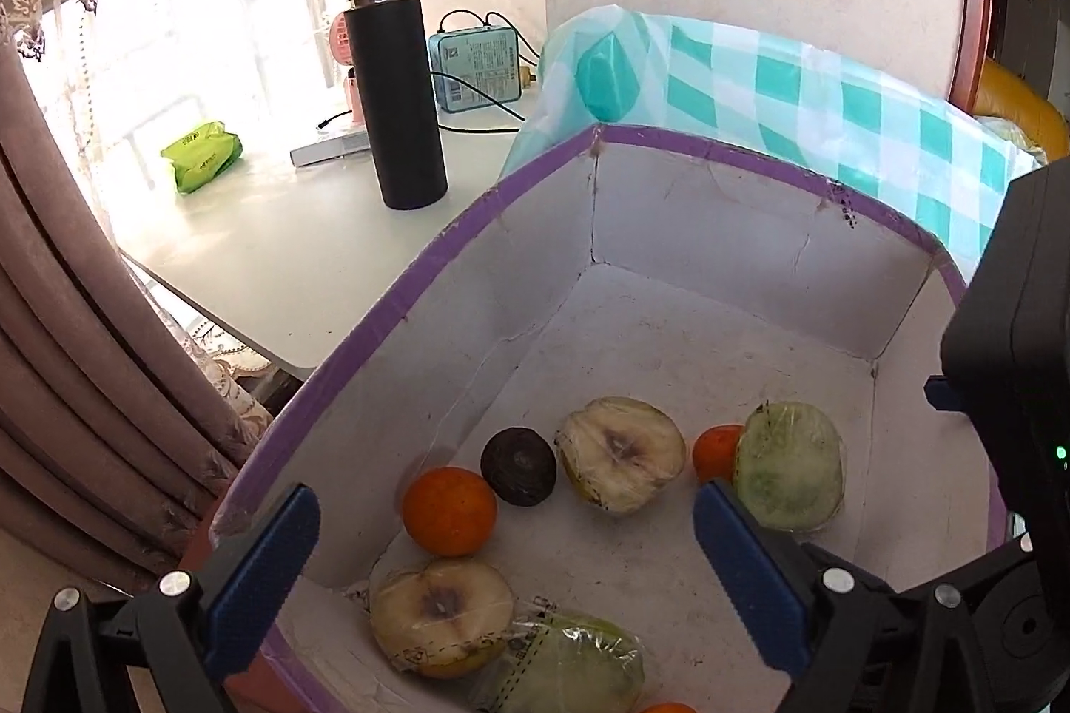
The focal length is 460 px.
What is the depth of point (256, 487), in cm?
13.0
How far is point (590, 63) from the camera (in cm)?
27.0
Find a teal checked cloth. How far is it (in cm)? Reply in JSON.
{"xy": [806, 95], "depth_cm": 38.3}
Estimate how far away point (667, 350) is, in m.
0.289
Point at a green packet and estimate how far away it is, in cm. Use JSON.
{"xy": [203, 157], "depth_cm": 54.3}
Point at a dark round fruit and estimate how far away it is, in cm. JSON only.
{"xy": [518, 466], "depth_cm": 22.3}
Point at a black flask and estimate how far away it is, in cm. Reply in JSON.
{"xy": [399, 95], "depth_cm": 32.9}
